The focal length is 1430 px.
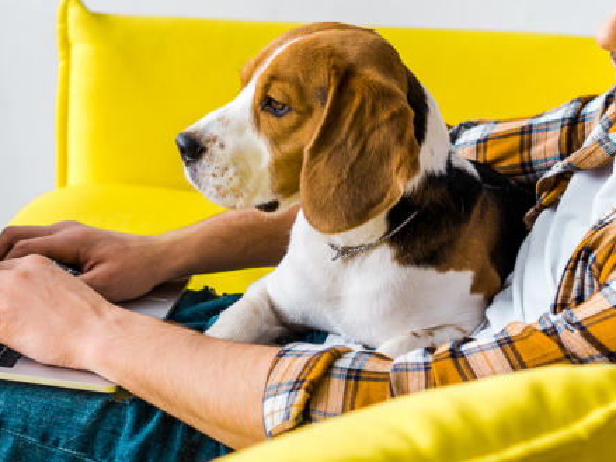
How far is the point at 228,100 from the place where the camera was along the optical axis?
7.56ft

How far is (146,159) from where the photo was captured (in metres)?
2.37

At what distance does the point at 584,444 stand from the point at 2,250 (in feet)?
3.31

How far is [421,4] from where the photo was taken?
296 centimetres

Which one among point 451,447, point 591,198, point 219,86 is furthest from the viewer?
point 219,86

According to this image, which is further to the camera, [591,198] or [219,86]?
[219,86]

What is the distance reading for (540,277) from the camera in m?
1.49

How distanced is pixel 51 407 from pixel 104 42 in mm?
1066

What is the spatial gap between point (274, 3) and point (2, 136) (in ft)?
2.21

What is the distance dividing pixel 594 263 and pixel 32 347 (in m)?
0.55

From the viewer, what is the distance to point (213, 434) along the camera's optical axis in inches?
53.0

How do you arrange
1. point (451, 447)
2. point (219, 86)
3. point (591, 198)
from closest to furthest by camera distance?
point (451, 447)
point (591, 198)
point (219, 86)

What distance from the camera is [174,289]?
70.1 inches

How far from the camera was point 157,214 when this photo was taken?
87.4 inches

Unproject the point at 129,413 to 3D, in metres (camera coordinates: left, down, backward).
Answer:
(0.17, 0.18, -1.41)

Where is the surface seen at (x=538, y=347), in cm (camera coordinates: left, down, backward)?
(-19, 10, -120)

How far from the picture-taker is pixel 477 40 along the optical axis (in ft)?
7.70

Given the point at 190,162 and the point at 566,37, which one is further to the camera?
the point at 566,37

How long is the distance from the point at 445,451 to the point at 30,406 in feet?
2.22

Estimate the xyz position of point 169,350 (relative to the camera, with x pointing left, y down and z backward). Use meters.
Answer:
(0.13, 0.11, -1.38)

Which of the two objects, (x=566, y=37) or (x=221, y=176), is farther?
(x=566, y=37)

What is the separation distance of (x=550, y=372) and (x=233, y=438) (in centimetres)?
50

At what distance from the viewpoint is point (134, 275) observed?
172 cm
